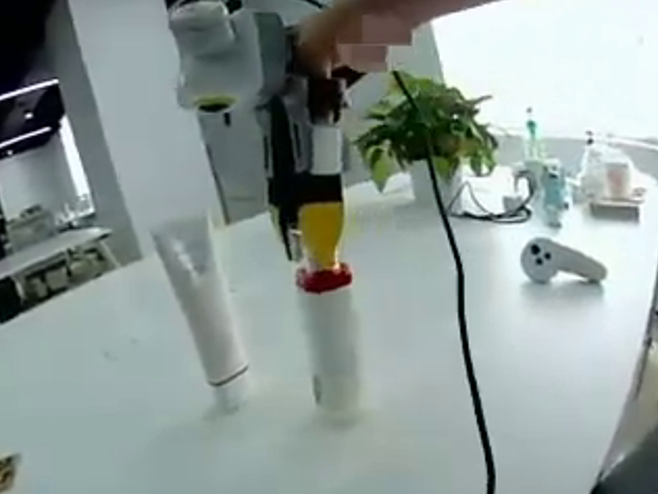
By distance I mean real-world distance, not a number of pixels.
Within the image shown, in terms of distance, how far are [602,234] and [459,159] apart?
0.397m

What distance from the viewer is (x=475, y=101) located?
1158 millimetres

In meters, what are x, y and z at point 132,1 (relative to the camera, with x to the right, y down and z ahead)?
(-1.254, -1.914, 2.646)

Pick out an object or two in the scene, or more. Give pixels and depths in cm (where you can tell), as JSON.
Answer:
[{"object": "potted plant", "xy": [432, 134], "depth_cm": 108.9}, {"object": "black cable", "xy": [477, 407]}, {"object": "white controller", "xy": [565, 261], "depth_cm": 57.4}]

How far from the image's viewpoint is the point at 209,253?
1.247ft

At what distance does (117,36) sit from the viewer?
2612mm

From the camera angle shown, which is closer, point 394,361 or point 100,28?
point 394,361

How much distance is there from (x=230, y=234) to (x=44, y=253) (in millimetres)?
1809

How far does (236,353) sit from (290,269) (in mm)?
420

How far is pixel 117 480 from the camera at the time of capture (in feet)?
0.996

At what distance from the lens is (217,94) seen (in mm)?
274

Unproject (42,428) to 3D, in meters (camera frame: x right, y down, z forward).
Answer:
(-0.327, 0.194, 0.393)

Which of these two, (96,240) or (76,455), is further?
(96,240)

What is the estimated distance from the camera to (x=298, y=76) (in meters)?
0.286

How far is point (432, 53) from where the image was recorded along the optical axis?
8.165 ft

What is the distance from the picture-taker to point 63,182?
4.759m

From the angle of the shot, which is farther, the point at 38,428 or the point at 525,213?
the point at 525,213

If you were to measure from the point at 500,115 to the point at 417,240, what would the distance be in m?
1.844
